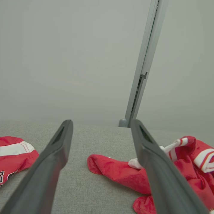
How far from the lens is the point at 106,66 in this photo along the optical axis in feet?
2.275

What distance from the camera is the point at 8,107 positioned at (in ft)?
2.369

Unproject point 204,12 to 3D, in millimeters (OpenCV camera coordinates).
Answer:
(427, -413, 638)

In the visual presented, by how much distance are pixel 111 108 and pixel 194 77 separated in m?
0.458

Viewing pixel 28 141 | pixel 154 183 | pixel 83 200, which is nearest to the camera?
pixel 154 183

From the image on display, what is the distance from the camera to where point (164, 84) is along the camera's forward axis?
2.479ft

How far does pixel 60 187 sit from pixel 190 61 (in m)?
0.775

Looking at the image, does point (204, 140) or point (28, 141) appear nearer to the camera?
point (28, 141)

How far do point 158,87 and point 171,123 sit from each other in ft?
0.837

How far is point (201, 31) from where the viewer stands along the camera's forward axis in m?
0.670

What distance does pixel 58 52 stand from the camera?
0.648 meters

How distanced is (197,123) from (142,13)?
67.7 centimetres

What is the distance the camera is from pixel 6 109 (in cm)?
72.6

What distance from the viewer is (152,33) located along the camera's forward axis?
65.7cm

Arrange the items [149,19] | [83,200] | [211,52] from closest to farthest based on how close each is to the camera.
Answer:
[83,200] → [149,19] → [211,52]

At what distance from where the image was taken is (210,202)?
18.4 cm

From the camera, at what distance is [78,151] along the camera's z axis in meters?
0.319

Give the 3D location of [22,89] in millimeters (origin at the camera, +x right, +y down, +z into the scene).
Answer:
(-404, -84, 694)

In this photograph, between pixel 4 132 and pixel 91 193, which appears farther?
pixel 4 132

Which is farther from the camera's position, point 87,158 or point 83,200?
point 87,158

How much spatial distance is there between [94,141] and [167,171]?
12.24 inches

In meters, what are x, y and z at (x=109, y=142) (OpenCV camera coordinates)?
(0.006, 0.090, 0.369)

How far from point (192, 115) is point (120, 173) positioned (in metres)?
0.774
